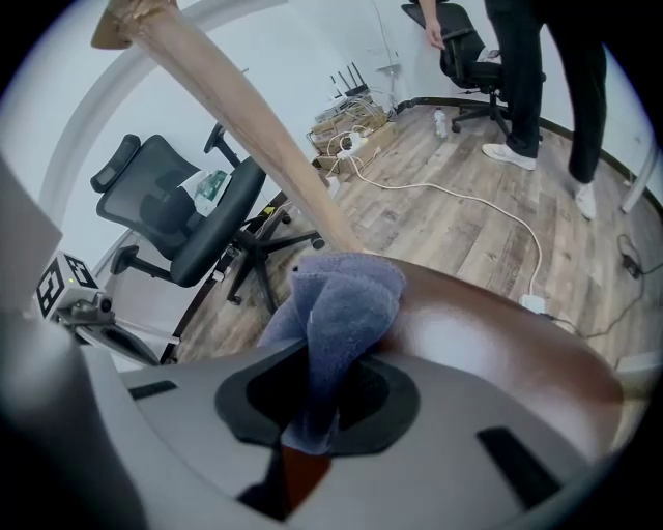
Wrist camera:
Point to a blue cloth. <347, 295>
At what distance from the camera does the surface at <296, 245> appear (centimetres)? 85.6 cm
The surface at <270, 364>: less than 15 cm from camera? yes
